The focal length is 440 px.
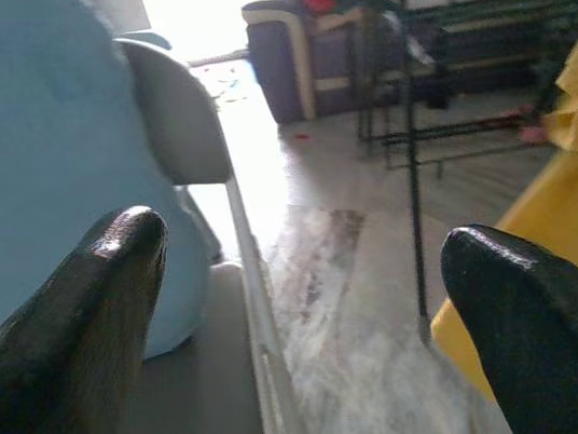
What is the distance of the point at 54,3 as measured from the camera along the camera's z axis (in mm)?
404

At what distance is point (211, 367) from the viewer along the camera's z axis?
49.9cm

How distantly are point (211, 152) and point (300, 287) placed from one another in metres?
0.625

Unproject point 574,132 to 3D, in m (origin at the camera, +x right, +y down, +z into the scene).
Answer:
(0.268, -0.080, 0.412)

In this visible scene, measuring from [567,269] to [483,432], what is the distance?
81.8 centimetres

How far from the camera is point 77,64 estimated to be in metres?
0.408

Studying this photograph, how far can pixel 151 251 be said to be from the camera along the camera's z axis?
0.089 meters

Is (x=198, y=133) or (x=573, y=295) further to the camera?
(x=198, y=133)

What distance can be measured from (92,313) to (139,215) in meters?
0.031

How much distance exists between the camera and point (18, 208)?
0.430 meters

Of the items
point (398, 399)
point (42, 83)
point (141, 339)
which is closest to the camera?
point (141, 339)

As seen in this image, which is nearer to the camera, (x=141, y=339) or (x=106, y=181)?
(x=141, y=339)

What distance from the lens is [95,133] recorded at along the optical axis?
0.419 metres

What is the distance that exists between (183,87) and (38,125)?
6.04 inches

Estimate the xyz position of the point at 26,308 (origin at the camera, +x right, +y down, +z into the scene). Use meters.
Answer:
(-0.038, 0.013, 0.062)

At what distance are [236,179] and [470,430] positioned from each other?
60.7 centimetres

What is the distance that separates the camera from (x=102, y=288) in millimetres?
66

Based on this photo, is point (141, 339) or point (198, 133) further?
point (198, 133)

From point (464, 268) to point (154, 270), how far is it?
0.066 meters

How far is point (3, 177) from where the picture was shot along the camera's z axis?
0.422 meters

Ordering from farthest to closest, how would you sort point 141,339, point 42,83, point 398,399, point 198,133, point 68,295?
point 398,399, point 198,133, point 42,83, point 141,339, point 68,295

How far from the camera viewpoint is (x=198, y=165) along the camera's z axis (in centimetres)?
49.3

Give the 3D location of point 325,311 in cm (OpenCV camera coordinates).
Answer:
(8.0, 21.2, 98.9)
